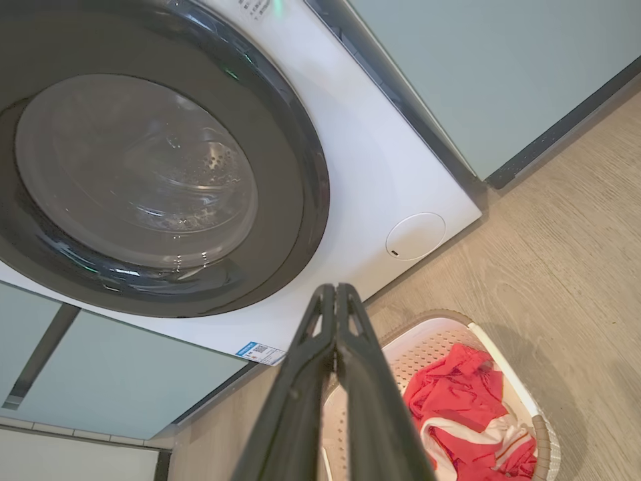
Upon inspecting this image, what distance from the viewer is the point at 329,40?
37.8 centimetres

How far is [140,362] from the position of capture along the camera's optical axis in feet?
2.46

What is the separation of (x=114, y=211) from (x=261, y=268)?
235mm

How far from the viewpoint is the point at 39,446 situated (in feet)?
3.03

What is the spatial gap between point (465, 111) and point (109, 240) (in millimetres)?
577

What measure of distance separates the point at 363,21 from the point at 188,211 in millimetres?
360

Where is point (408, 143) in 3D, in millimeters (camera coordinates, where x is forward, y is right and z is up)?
(471, 126, 140)

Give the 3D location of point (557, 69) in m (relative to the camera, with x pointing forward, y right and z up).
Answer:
(0.441, 0.334, 0.242)

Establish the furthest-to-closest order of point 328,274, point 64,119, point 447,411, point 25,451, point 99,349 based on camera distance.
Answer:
point 25,451 → point 99,349 → point 328,274 → point 447,411 → point 64,119

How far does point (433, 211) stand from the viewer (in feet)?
1.83

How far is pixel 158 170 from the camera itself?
1.530 feet

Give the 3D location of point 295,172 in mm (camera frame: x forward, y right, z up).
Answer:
(433, -33, 89)

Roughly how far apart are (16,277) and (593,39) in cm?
93.4

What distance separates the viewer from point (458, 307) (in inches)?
22.27

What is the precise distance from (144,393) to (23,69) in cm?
78.0

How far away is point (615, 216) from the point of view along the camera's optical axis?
1.478 feet

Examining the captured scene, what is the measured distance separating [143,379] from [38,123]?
634 millimetres

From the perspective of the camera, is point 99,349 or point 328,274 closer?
point 328,274

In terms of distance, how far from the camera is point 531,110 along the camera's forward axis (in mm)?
476

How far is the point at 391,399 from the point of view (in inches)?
2.49

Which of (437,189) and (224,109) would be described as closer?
(224,109)

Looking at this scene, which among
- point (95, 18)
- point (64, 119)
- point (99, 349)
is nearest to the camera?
point (95, 18)
